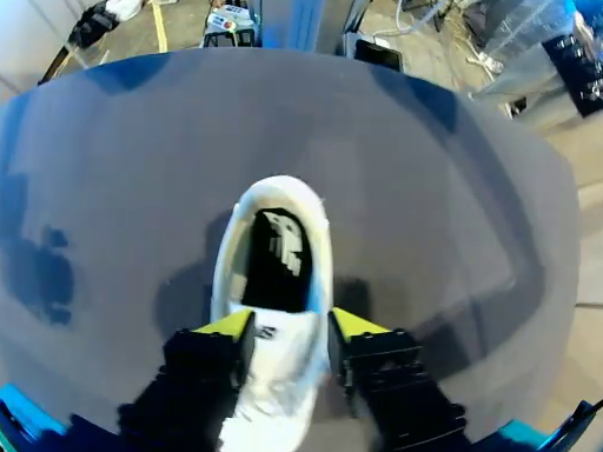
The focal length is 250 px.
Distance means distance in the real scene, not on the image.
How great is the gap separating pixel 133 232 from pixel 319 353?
227mm

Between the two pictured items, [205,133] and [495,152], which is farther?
[495,152]

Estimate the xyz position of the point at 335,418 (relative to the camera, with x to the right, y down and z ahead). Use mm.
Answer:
(43, 234, 234)

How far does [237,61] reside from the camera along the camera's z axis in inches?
10.29

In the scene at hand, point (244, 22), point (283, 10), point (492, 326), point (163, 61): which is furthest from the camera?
point (244, 22)

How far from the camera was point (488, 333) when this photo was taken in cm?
26.9

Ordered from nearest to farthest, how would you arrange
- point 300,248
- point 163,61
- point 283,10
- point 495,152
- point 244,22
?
point 300,248 < point 163,61 < point 495,152 < point 283,10 < point 244,22

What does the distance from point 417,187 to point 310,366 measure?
23.3 cm

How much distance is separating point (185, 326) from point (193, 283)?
0.163 ft

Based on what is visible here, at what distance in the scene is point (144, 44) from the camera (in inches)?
40.69

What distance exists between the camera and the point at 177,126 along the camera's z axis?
9.64 inches

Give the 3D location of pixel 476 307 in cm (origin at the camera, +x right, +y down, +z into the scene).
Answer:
(24.2, 11.6, 26.9)

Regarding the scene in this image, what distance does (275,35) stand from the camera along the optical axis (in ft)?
1.762

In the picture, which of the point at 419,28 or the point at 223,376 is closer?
the point at 223,376

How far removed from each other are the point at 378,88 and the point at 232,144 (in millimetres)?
201

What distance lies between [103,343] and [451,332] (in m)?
0.441

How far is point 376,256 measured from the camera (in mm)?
258

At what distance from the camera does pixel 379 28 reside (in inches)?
47.88

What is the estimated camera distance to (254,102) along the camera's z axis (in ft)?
0.848

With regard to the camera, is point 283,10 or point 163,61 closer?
point 163,61

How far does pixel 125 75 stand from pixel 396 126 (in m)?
0.384

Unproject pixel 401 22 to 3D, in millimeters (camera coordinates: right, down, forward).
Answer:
(759, -1489, 1273)

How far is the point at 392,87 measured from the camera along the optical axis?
0.284 m
